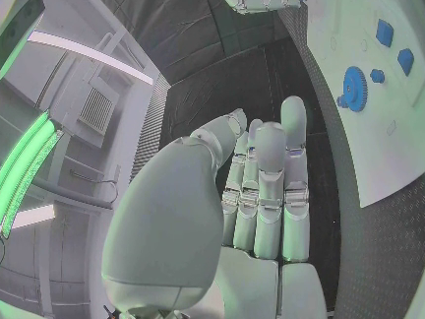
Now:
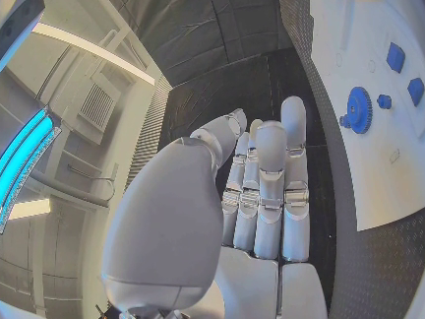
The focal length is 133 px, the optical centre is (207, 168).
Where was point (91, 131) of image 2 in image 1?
[92, 135]
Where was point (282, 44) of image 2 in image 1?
[279, 35]
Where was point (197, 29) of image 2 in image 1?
[193, 25]
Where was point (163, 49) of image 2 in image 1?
[160, 48]
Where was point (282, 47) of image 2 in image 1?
[279, 38]
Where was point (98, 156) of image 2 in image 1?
[100, 159]
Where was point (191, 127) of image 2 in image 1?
[191, 124]
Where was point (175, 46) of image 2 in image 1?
[172, 44]
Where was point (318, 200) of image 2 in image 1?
[320, 186]
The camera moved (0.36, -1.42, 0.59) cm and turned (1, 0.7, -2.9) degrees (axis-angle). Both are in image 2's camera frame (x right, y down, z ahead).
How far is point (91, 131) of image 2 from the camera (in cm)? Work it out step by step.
Match in image 1: (92, 135)
Lens distortion: too large to triangulate
Depth by eye ≈ 146.2 cm
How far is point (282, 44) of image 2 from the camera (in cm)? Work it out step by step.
Match in image 1: (279, 35)
Lens distortion: too large to triangulate
Depth by eye ≈ 90.1 cm
